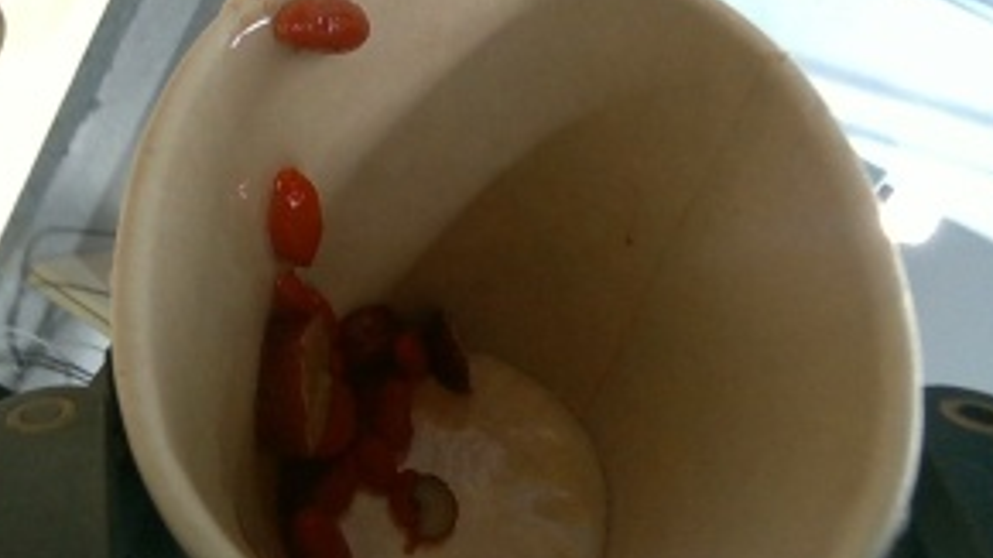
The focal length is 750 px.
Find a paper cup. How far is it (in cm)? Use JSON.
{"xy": [570, 148], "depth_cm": 11.6}
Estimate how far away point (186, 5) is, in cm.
158.1
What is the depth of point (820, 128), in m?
0.080
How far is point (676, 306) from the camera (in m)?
0.109
